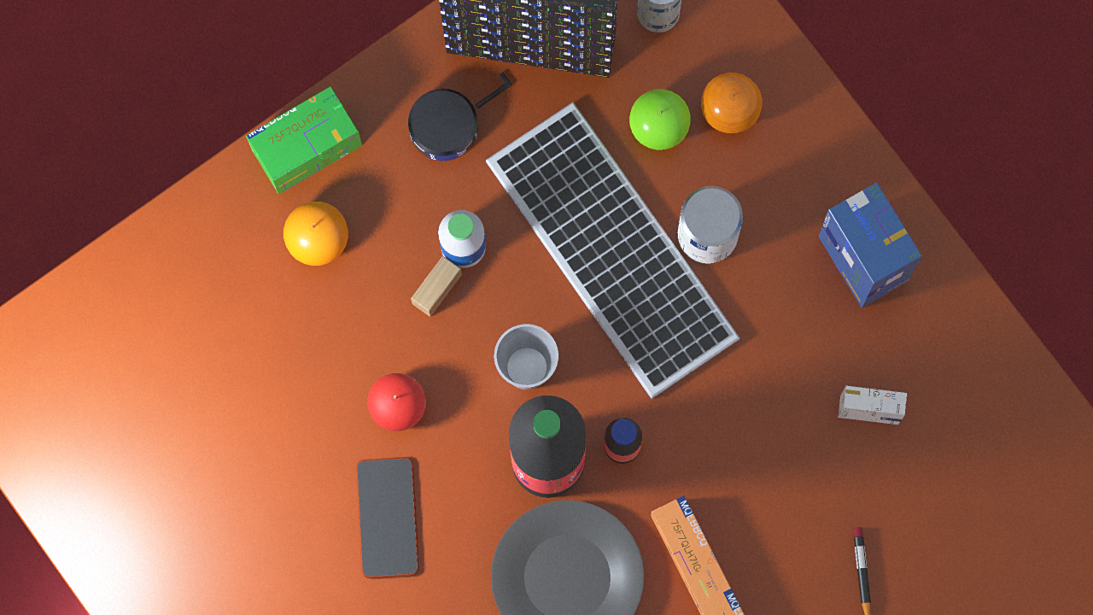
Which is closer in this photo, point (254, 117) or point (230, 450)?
point (230, 450)

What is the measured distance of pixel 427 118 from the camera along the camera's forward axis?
391.5 cm

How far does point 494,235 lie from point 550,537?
14.91 inches

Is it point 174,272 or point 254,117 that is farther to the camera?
point 254,117

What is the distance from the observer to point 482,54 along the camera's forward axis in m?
3.943

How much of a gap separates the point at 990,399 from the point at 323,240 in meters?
0.830

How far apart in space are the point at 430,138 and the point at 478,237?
0.516 feet

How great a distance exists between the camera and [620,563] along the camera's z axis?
383.7cm

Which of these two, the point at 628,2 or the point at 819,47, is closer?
the point at 628,2

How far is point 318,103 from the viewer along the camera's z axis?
3877 mm

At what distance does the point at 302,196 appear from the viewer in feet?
12.905

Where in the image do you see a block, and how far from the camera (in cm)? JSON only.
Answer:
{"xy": [436, 286], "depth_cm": 387.2}

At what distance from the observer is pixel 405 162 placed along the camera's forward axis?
394.0cm

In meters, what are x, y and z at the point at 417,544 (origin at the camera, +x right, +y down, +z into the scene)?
(-0.155, 0.285, 3.853)

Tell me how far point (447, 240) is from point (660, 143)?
0.290 meters

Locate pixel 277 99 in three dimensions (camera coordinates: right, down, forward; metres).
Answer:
(-0.405, -0.314, 4.831)

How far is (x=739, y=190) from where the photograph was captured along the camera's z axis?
3931 mm

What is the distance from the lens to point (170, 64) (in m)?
4.842

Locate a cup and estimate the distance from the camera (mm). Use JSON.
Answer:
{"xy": [526, 356], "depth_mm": 3890}
